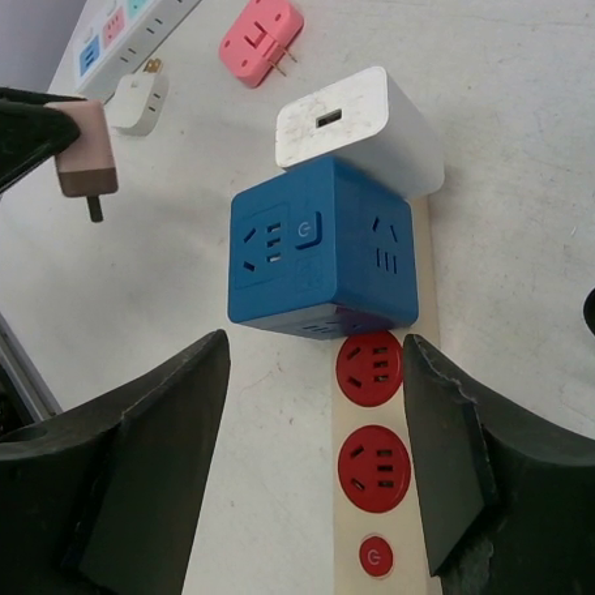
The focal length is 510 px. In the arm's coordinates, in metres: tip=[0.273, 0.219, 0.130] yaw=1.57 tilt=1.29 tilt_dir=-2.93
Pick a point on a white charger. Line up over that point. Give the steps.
White charger: pixel (359, 119)
Spot straight below the gripper: (468, 391)
Error right in the picture ≈ 0.001 m
Error up in the picture ≈ 0.094 m
Picture right, in the arm's axes = (cos(yaw), sin(yaw)) = (cos(1.57), sin(1.57)) = (0.001, 1.000)
Picture up, in the arm's axes = (-sin(yaw), cos(yaw)) = (-1.000, 0.001)
Move = error right × picture right + error up × picture up = 0.001 × (0.001, 1.000) + 0.094 × (-1.000, 0.001) = (-0.094, 0.001) m
New position = tip + move = (0.273, 0.219) + (-0.094, 0.001) = (0.179, 0.220) m
Distance to move = √((-0.094)² + 0.001²) = 0.094 m
Lined up already (within 0.02 m)? 0.094 ≥ 0.02, so no
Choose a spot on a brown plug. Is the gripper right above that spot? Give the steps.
Brown plug: pixel (88, 174)
Spot straight below the gripper: (468, 391)
Error right in the picture ≈ -0.133 m
Error up in the picture ≈ 0.099 m
Picture right, in the arm's axes = (cos(yaw), sin(yaw)) = (cos(1.57), sin(1.57)) = (0.001, 1.000)
Picture up, in the arm's axes = (-sin(yaw), cos(yaw)) = (-1.000, 0.001)
Move = error right × picture right + error up × picture up = -0.133 × (0.001, 1.000) + 0.099 × (-1.000, 0.001) = (-0.099, -0.133) m
New position = tip + move = (0.273, 0.219) + (-0.099, -0.133) = (0.174, 0.086) m
Distance to move = √((-0.099)² + (-0.133)²) = 0.166 m
Lined up (within 0.02 m)? 0.166 ≥ 0.02, so no
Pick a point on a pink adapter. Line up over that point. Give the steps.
Pink adapter: pixel (266, 26)
Spot straight below the gripper: (468, 391)
Error right in the picture ≈ -0.120 m
Error up in the picture ≈ 0.268 m
Picture right, in the arm's axes = (cos(yaw), sin(yaw)) = (cos(1.57), sin(1.57)) = (0.001, 1.000)
Picture up, in the arm's axes = (-sin(yaw), cos(yaw)) = (-1.000, 0.001)
Move = error right × picture right + error up × picture up = -0.120 × (0.001, 1.000) + 0.268 × (-1.000, 0.001) = (-0.268, -0.120) m
New position = tip + move = (0.273, 0.219) + (-0.268, -0.120) = (0.005, 0.099) m
Distance to move = √((-0.268)² + (-0.120)²) = 0.294 m
Lined up already (within 0.02 m)? 0.294 ≥ 0.02, so no
